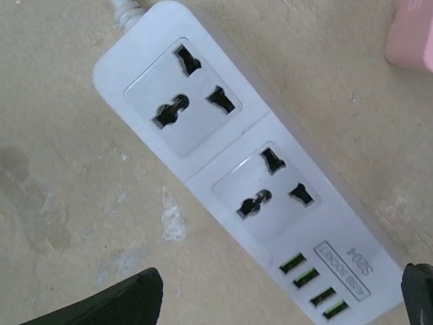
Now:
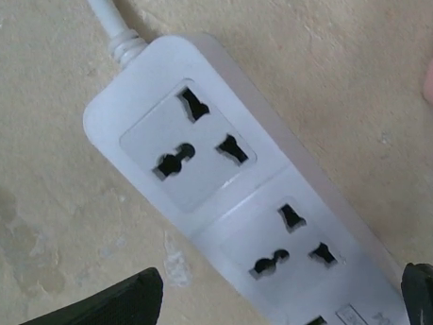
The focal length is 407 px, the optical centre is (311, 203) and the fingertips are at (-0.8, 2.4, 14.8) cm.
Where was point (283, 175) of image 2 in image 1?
[264, 121]
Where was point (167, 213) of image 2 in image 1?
[165, 158]
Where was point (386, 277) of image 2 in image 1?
[357, 215]
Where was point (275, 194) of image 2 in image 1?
[258, 139]
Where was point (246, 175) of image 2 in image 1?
[233, 122]
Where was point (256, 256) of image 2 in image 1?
[242, 197]
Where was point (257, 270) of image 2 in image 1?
[243, 211]
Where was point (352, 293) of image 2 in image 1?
[328, 230]
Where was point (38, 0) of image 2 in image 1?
out of view
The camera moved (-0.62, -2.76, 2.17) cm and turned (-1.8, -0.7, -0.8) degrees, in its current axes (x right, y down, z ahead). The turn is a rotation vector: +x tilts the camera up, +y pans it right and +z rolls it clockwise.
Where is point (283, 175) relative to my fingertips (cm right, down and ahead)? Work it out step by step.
Same point in image 1: (264, 121)
Lens distortion: small
Without the rotation = (264, 121) rotated by (1.8, 0.7, 0.8) degrees = (270, 107)
Disparity in y = 107 - 175 = -68 px
Pixels from centre = 107 - 203 = -96 px
Depth = (focal length × move down - pixels from centre × move ahead) / disparity = (407 × (-2.76) - (-96) × 2.17) / (-68) = (-1123.32 - (-208.32)) / (-68) = -915 / (-68) = 13.5 cm
Right of the camera = (x - centre x) × depth / focal length = (283 - 311) × 13.5 / 407 = -0.9 cm
Down from the camera = (y - centre y) × depth / focal length = (175 - 203) × 13.5 / 407 = -0.9 cm
From the fingertips = (right, down, depth) - fingertips = (-0.9, -0.9, 13.5) - (-0.8, 2.4, 14.8) = (-0.1, -3.3, -1.3) cm
Between the fingers? no
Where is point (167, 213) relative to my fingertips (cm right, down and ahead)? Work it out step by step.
Same point in image 1: (165, 158)
Lens distortion: small
Without the rotation = (165, 158) rotated by (1.8, 0.7, 0.8) degrees = (171, 143)
Disparity in y = 143 - 213 = -70 px
Pixels from centre = 143 - 203 = -60 px
Depth = (focal length × move down - pixels from centre × move ahead) / disparity = (407 × (-2.76) - (-60) × 2.17) / (-70) = (-1123.32 - (-130.2)) / (-70) = -993.12 / (-70) = 14.2 cm
Right of the camera = (x - centre x) × depth / focal length = (167 - 311) × 14.2 / 407 = -5.0 cm
Down from the camera = (y - centre y) × depth / focal length = (213 - 203) × 14.2 / 407 = 0.3 cm
From the fingertips = (right, down, depth) - fingertips = (-5.0, 0.3, 14.2) - (-0.8, 2.4, 14.8) = (-4.2, -2.1, -0.6) cm
Between the fingers? no
